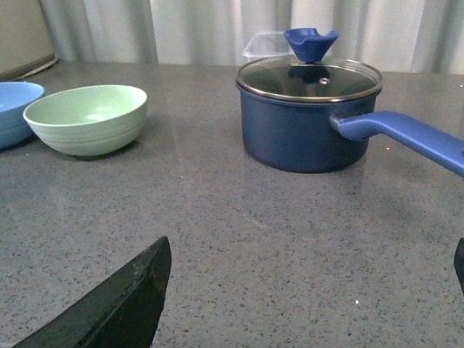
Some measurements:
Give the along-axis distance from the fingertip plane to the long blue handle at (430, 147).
0.145m.
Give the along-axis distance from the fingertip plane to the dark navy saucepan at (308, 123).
0.256m.
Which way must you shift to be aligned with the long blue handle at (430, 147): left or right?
Right.
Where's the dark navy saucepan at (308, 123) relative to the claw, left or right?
Right.
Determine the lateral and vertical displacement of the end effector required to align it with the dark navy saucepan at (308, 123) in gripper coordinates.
0.022m right, 0.067m down.
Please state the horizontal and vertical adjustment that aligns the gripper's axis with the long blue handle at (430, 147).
0.100m right, 0.039m down.
